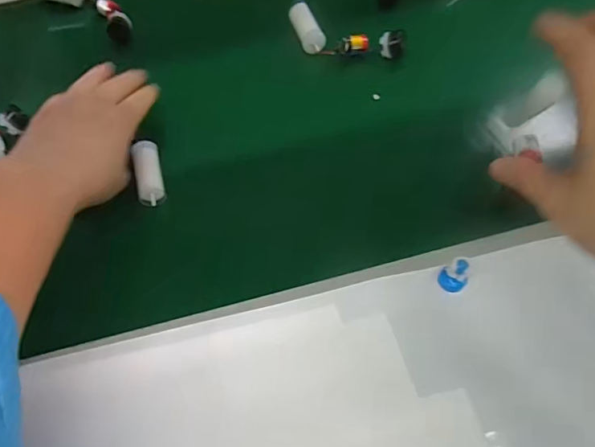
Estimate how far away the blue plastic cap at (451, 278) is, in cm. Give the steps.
Endpoints: (455, 259), (455, 293)
True size ≈ 2.3 cm
Size in pixels = 293 - 259 = 34 px
Focal length ≈ 460 px
Depth = focal length · true size / size in pixels = 460 · 2.3 / 34 = 31.1 cm
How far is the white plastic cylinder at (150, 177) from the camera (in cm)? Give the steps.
Endpoints: (142, 139), (154, 206)
True size ≈ 5.4 cm
Size in pixels = √((154 - 142)² + (206 - 139)²) = 68 px
Depth = focal length · true size / size in pixels = 460 · 5.4 / 68 = 36.5 cm
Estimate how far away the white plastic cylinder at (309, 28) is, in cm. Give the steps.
Endpoints: (294, 3), (319, 53)
True size ≈ 5.3 cm
Size in pixels = √((319 - 294)² + (53 - 3)²) = 56 px
Depth = focal length · true size / size in pixels = 460 · 5.3 / 56 = 43.5 cm
